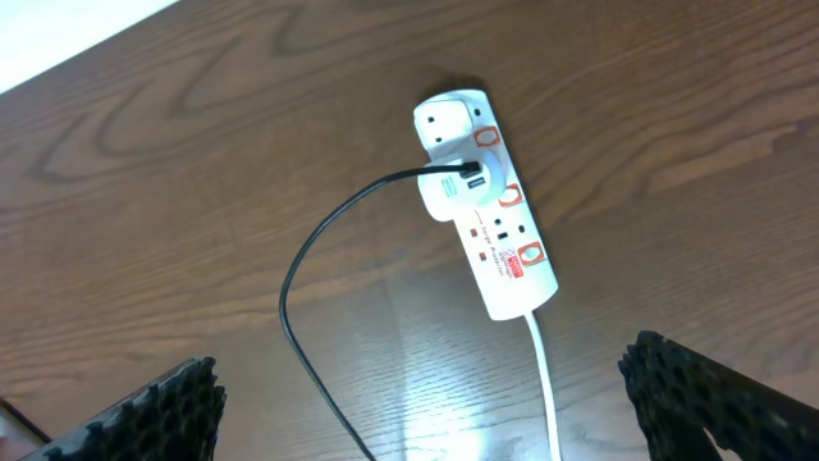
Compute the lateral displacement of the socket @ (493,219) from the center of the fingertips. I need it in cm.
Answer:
right: 7.5
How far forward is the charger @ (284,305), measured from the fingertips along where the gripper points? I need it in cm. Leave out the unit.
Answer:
28.4
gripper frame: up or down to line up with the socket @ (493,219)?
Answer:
down
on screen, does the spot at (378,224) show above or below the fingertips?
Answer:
above
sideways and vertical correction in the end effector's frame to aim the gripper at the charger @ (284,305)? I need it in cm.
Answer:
left: 12.7, down: 17.9
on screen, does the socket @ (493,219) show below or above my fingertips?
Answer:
above
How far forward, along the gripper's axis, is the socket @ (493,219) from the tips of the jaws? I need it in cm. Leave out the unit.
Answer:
26.2
